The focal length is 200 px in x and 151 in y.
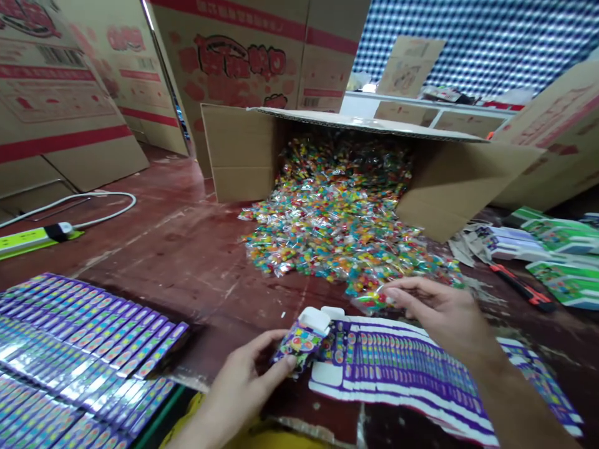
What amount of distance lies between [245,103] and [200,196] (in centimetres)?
46.2

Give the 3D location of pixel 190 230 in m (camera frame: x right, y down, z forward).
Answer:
(-0.302, 0.021, 0.542)

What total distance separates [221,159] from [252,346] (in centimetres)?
49.4

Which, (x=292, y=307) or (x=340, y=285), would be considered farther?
(x=340, y=285)

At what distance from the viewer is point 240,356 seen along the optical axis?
235 millimetres

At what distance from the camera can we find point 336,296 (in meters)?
0.417

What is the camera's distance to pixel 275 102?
713 mm

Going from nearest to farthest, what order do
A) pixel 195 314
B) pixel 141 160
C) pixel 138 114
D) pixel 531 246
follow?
pixel 195 314 → pixel 531 246 → pixel 141 160 → pixel 138 114

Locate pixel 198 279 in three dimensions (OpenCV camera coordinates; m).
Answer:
(-0.212, 0.154, 0.415)

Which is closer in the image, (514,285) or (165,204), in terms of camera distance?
(514,285)

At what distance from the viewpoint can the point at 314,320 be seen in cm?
29.5

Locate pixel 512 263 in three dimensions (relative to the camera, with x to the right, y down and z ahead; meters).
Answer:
(0.625, 0.152, 0.578)

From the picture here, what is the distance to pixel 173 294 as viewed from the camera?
0.384 m

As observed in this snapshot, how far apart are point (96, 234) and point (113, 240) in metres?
0.059

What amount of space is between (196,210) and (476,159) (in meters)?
0.736

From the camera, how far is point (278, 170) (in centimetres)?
61.5

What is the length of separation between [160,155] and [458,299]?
1269mm

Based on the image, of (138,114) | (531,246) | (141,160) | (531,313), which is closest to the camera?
(531,313)

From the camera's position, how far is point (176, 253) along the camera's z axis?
468mm

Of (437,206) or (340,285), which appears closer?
(340,285)

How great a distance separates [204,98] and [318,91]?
0.491m

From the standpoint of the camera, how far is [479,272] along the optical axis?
524 mm

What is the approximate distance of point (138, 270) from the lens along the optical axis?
16.53 inches
